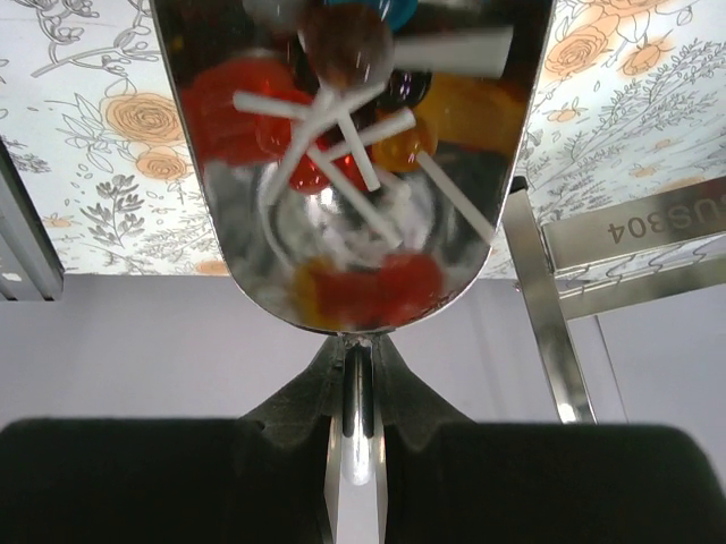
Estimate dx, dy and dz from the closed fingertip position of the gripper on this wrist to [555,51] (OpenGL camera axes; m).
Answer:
(0.090, 0.123, -0.054)

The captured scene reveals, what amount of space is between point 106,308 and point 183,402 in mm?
118

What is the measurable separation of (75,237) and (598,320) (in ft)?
2.401

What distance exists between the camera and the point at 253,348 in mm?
475

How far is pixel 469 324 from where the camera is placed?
0.609 metres

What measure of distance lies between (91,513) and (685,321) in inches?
29.86

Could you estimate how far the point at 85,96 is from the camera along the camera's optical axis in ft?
0.627

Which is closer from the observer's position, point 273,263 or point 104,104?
point 273,263

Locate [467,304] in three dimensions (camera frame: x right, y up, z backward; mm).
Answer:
(145, -38, -620)

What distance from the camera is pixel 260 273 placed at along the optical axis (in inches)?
4.20

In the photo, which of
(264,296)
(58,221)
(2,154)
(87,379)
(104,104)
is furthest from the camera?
(87,379)

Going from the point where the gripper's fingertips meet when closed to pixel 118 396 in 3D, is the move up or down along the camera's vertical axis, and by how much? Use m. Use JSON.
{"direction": "down", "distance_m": 0.092}

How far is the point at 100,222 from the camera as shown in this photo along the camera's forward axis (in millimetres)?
302

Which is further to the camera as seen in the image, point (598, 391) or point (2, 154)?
point (598, 391)

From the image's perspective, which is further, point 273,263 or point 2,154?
point 2,154

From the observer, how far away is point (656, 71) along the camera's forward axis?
0.225 meters

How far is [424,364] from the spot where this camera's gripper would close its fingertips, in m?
0.429

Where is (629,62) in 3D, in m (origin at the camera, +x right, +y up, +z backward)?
(0.130, 0.105, -0.216)

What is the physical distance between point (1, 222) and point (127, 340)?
0.581 ft

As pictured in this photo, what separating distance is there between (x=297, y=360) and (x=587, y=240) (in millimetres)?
330

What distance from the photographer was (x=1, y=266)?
0.345m

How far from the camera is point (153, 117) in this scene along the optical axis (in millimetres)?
210

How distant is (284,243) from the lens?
10.8 centimetres

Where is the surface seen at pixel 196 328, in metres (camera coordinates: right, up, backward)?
(-0.171, -0.053, -0.457)

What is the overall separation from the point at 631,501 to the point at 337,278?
8.7 centimetres

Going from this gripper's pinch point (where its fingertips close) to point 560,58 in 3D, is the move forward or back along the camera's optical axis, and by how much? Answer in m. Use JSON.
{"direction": "forward", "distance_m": 0.059}

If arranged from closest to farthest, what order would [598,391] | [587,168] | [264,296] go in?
1. [264,296]
2. [587,168]
3. [598,391]
